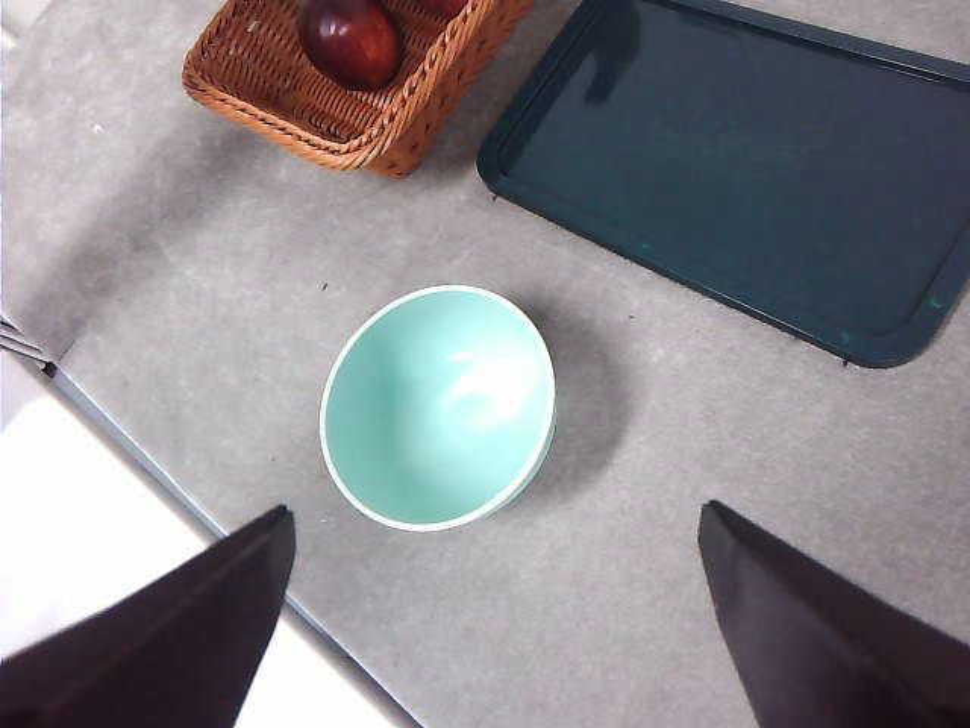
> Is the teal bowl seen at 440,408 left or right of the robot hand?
Left.
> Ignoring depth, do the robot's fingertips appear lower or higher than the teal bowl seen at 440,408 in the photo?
Lower.
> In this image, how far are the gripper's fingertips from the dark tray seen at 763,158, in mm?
Approximately 312 millimetres.
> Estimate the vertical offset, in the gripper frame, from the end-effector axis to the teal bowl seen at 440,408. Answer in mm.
Down: 89 millimetres.
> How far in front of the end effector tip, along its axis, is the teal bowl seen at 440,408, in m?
Approximately 0.239 metres.
